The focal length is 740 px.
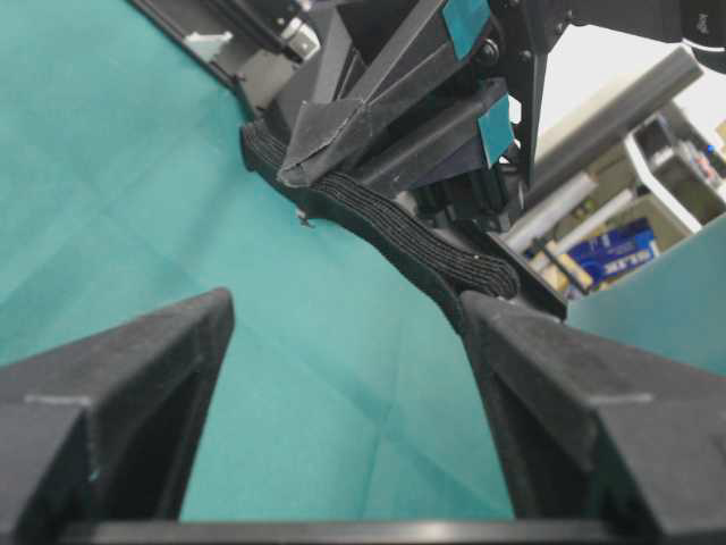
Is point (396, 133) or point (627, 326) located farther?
point (627, 326)

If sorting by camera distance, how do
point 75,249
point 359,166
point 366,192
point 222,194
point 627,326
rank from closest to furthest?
point 366,192
point 359,166
point 75,249
point 222,194
point 627,326

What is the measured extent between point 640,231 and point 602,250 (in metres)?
0.144

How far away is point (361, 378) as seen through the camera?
1.822 ft

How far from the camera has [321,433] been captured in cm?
48.8

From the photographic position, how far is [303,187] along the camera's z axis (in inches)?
8.67

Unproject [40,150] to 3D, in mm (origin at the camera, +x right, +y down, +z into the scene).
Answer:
(-200, -83, 463)

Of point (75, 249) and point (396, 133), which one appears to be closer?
point (396, 133)

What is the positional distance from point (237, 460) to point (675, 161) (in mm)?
2289

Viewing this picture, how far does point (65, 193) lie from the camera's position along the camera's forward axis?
17.92 inches

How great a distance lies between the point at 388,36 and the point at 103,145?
321 mm

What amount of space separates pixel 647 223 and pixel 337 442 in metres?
2.279

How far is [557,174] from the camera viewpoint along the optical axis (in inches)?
110.47

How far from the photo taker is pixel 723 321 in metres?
0.700

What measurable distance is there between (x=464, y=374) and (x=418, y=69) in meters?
0.474

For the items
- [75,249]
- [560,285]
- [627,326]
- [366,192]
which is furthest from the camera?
[560,285]

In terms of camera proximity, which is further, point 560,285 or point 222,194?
point 560,285

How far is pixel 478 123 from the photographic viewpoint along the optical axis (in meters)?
0.254

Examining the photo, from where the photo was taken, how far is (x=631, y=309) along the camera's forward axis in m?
0.832

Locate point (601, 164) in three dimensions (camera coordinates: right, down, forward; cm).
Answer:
(101.5, -49.3, 306.1)

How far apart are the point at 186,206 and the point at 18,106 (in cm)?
12.6

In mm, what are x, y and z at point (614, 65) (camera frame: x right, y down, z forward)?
(925, -784, 2653)

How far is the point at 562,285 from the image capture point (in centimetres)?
261.5
